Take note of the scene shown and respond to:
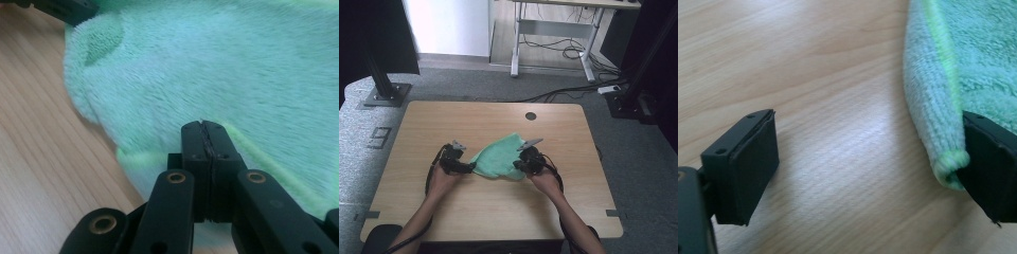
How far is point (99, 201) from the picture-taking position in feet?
0.463

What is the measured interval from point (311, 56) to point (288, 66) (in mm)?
19

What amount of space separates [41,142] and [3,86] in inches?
2.37

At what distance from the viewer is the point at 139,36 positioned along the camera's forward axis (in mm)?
179

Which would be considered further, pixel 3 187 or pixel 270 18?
pixel 270 18

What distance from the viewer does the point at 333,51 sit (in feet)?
0.531

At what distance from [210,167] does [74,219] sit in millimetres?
100

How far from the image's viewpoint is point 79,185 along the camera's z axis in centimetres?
14.6

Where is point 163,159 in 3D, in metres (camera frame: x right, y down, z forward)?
(-0.003, 0.020, 0.141)

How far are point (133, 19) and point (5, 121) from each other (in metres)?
0.121

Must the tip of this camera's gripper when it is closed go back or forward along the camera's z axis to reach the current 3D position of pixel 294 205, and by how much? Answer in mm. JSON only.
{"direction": "back", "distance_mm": 57}

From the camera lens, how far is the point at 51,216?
14.0cm

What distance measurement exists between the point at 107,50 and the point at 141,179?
10.3cm

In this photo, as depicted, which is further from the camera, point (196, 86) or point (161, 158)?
point (196, 86)

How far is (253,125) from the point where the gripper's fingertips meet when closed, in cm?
5.9

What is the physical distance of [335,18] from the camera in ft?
0.546

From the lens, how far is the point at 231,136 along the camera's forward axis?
14.8 cm

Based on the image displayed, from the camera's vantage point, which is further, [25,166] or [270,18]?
[270,18]

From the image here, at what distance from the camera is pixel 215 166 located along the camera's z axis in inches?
3.10

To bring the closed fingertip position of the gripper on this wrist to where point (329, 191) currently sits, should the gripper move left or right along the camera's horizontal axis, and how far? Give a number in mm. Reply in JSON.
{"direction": "right", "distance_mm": 68}

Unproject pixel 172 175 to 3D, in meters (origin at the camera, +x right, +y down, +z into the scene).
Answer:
(0.001, 0.016, 0.074)

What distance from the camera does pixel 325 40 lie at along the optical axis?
6.47 inches

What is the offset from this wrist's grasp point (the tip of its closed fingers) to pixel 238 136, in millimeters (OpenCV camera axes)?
(31, 0, 36)

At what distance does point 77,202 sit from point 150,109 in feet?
0.245

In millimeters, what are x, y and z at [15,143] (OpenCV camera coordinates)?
(-104, 11, 160)
